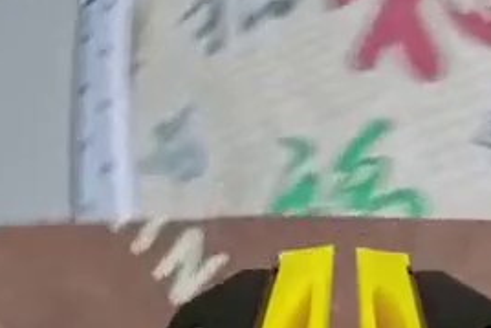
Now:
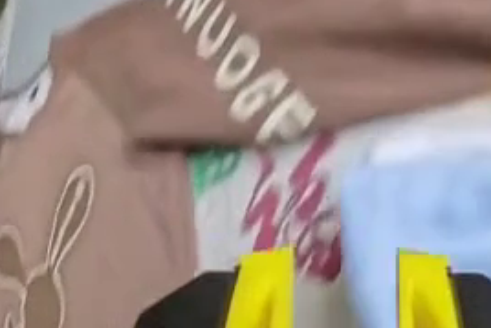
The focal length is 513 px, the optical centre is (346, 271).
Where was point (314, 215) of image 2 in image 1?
out of view
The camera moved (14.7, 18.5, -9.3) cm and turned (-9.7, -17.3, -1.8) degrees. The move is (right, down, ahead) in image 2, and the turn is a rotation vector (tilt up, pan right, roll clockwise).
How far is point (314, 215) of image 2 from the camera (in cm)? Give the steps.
Match in image 1: out of view, so can't triangulate
Depth ≈ 38.5 cm
